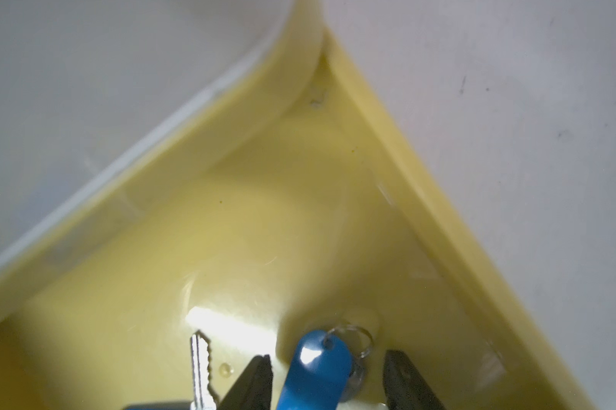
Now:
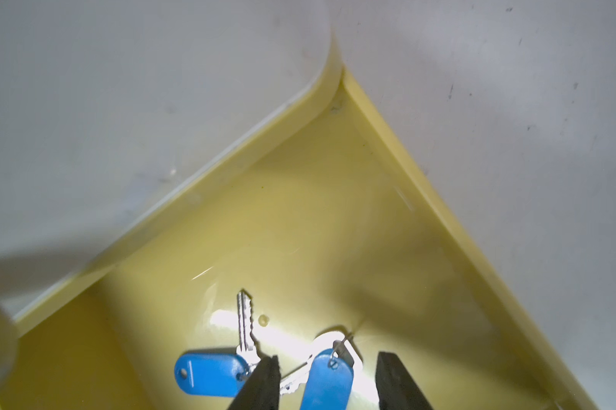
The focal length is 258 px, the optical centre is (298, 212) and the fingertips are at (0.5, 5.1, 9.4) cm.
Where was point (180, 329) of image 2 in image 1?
[119, 378]
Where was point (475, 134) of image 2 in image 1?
[493, 138]
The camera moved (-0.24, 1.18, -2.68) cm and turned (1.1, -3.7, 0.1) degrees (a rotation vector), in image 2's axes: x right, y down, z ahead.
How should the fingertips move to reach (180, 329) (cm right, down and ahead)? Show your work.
In image 1: (119, 378)
Lens distortion: small
Without the rotation = (119, 378) rotated by (-1.1, 3.7, -0.1) degrees = (141, 378)
Parallax in y = 378 - 329 = 49 px
Pixels from centre = 378 - 212 = 166 px
Depth = (focal length * move down - pixels from centre * move ahead) / parallax = (258 * 1.18 - 166 * (-2.68)) / 49 = (304.44 - (-444.88)) / 49 = 749.32 / 49 = 15.3 cm
Right of the camera: about -7.1 cm
Down from the camera: about 6.5 cm
From the fingertips = (right, down, depth) - fingertips = (-7.1, 6.5, 15.3) - (0.5, 5.1, 9.4) = (-7.6, 1.4, 5.9) cm
Would closing now pinch that exact spot? no
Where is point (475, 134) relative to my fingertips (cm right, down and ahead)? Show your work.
In image 1: (493, 138)
Lens distortion: small
Without the rotation = (493, 138) rotated by (-1.1, 3.7, -0.1) degrees = (519, 139)
Parallax in x = 519 - 475 = 44 px
Pixels from centre = 519 - 298 = 221 px
Depth = (focal length * move right - pixels from centre * move ahead) / parallax = (258 * (-0.24) - 221 * (-2.68)) / 44 = (-61.92 - (-592.28)) / 44 = 530.36 / 44 = 12.1 cm
Right of the camera: about 8.3 cm
Down from the camera: about -3.4 cm
From the fingertips = (right, down, depth) - fingertips = (8.3, -3.4, 12.1) - (0.5, 5.1, 9.4) = (7.8, -8.5, 2.7) cm
Would closing now pinch that exact spot? no
